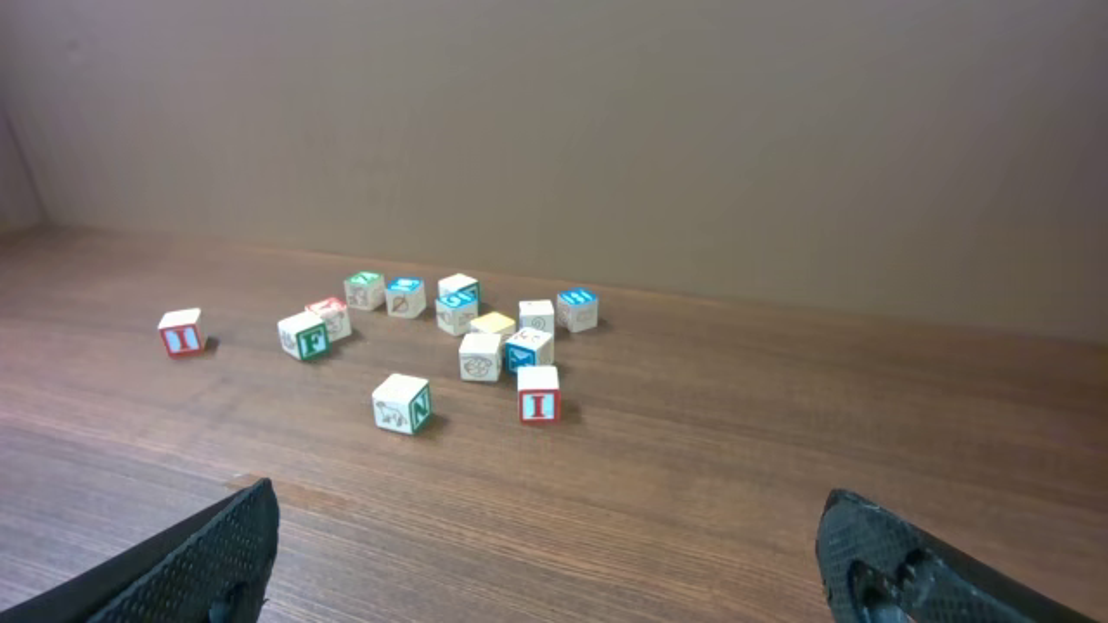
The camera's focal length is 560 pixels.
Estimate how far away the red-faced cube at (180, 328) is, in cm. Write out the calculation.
True size ≈ 3.9 cm
Edges: (177, 312), (185, 355)
Apparent size = √((185 − 177)² + (355 − 312)²) = 44 px
Distance = focal length × true size / apparent size = 560 × 3.9 / 44 = 49.6 cm
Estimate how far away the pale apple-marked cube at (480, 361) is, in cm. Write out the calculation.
True size ≈ 3.7 cm
Edges: (479, 379), (482, 334)
Apparent size = √((482 − 479)² + (379 − 334)²) = 45 px
Distance = focal length × true size / apparent size = 560 × 3.7 / 45 = 46.0 cm
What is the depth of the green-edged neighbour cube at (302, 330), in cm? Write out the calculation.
True size ≈ 4.2 cm
Edges: (298, 313), (309, 358)
Apparent size = √((309 − 298)² + (358 − 313)²) = 46 px
Distance = focal length × true size / apparent size = 560 × 4.2 / 46 = 51.1 cm
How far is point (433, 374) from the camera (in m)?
0.472
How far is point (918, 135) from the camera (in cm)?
49.6
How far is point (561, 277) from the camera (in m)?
0.662
